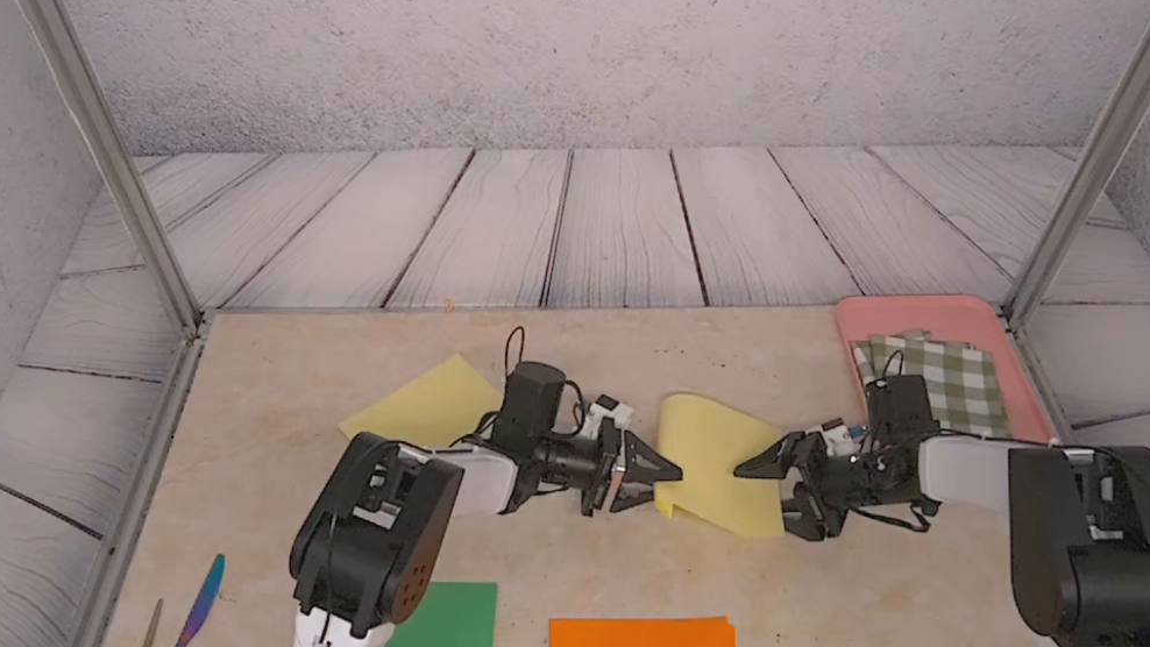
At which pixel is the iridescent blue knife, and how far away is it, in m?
(203, 608), 0.949 m
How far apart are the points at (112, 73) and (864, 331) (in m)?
0.987
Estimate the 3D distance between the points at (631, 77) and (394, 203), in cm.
34.4
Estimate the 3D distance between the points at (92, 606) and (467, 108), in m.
0.718
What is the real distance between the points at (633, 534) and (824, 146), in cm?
52.8
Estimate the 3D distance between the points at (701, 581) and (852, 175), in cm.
54.6
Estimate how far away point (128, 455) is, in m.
1.124
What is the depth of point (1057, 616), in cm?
55.9
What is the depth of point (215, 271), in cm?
121.7
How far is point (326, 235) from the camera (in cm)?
117.8
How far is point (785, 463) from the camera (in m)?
0.941
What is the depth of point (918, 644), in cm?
92.9
